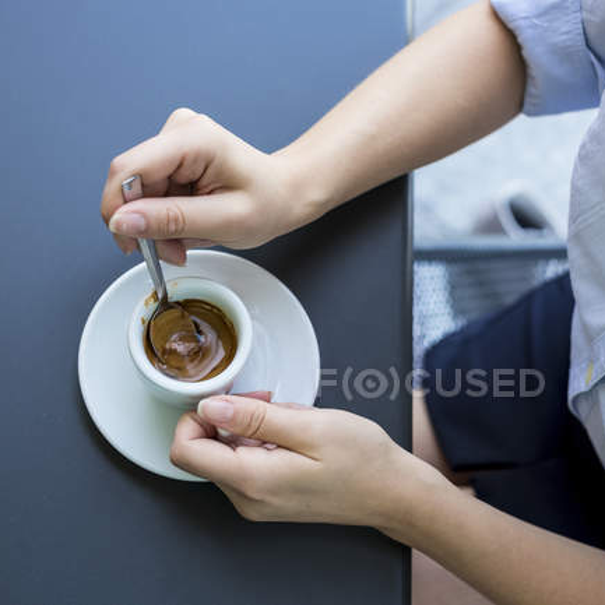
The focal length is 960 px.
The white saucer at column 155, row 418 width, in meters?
Approx. 0.123 m
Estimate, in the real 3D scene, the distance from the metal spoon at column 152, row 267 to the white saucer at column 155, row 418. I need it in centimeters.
Approx. 7.9 cm
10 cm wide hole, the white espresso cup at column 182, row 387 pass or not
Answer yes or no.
Yes
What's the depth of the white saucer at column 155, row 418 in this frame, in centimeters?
Approx. 49.7 cm
